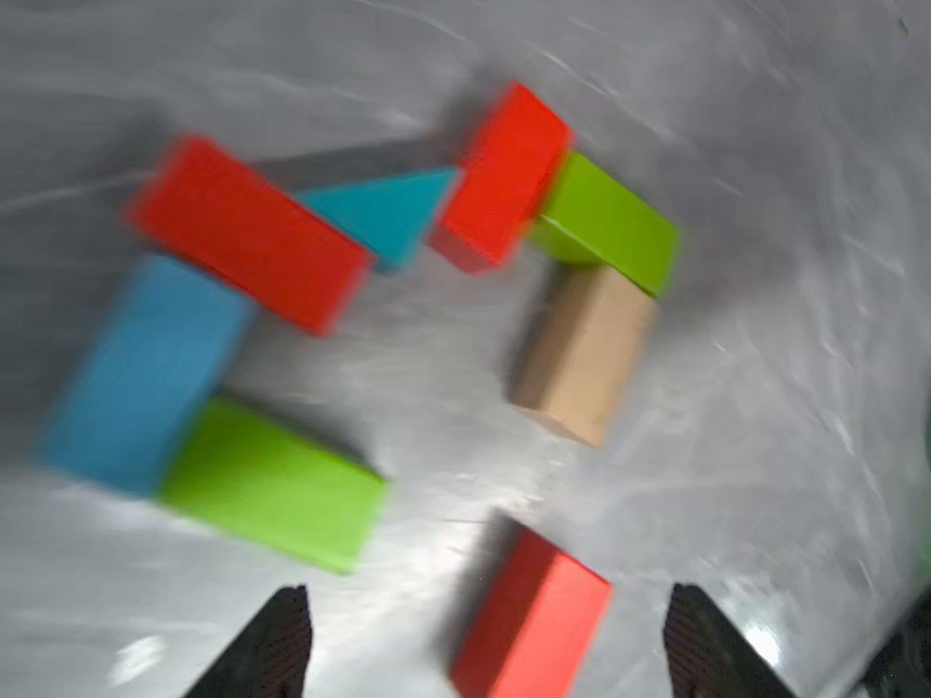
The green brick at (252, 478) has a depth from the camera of 16 centimetres.
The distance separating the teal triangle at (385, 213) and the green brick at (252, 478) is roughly 8 centimetres.
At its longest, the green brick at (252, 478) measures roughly 6 centimetres.
